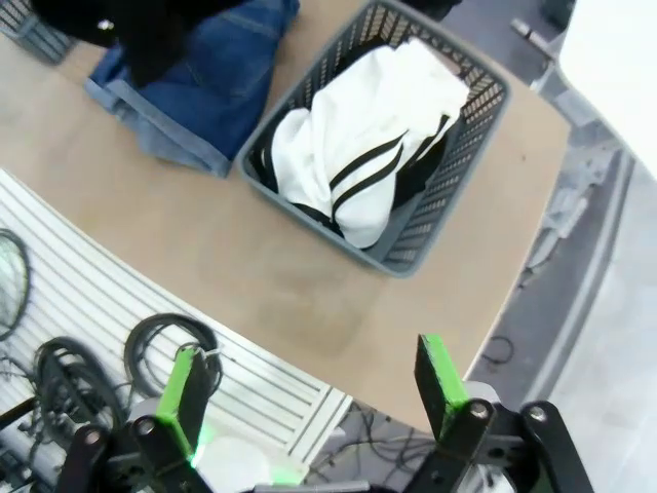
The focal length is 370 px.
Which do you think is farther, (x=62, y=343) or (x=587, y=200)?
(x=587, y=200)

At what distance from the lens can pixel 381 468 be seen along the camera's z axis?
1354mm

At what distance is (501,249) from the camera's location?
1.739 feet

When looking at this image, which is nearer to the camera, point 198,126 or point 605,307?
point 198,126

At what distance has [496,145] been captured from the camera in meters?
0.54

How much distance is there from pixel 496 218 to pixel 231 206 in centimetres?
38.9

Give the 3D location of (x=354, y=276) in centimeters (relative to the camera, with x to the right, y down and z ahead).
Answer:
(3.6, 2.9, 50.4)

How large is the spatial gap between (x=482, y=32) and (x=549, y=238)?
105.8 cm

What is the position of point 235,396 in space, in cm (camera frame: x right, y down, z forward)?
(-16.2, 24.8, 61.2)

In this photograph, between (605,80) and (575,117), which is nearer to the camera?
(605,80)

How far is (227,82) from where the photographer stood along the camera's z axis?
46.5cm

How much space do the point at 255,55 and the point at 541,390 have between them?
1712 mm

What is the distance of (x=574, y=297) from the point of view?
4.968 feet

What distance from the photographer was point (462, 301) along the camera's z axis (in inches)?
20.45

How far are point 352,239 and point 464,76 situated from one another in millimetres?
274

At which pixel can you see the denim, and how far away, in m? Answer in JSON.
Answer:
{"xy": [200, 86], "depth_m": 0.454}

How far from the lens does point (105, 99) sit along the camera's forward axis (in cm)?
46.1

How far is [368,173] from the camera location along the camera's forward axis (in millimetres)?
372
